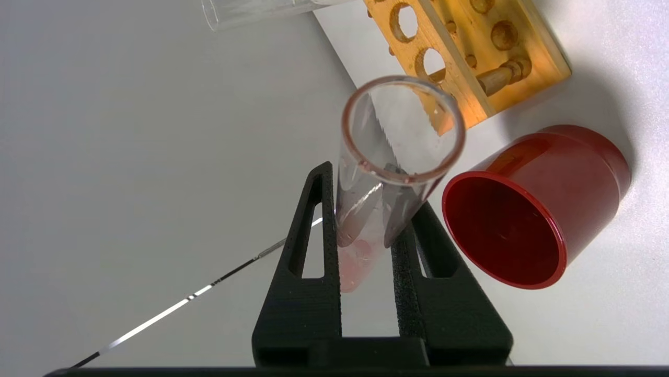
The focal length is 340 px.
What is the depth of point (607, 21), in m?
0.189
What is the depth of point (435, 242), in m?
0.094
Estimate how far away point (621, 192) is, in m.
0.210
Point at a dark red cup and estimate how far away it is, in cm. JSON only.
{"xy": [561, 203], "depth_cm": 17.8}
